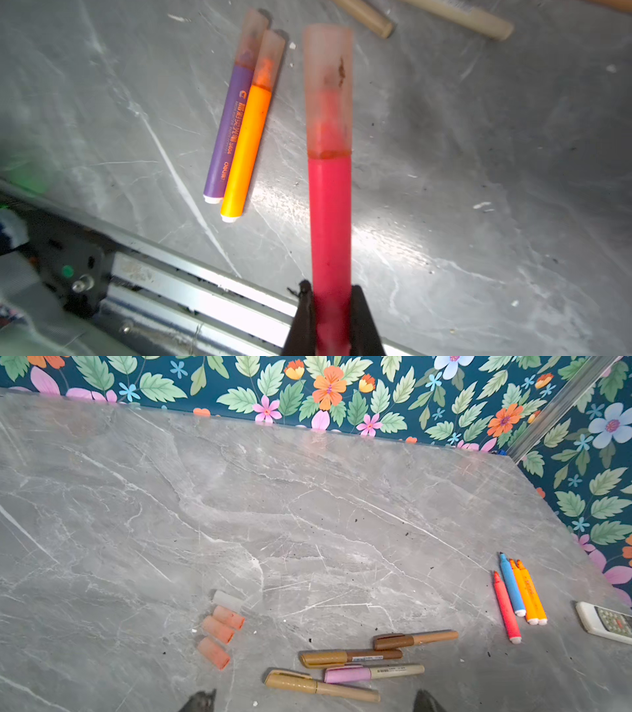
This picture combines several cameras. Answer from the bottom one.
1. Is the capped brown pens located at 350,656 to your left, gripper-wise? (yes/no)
No.
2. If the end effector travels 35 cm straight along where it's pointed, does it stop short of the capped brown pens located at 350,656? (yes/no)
No.
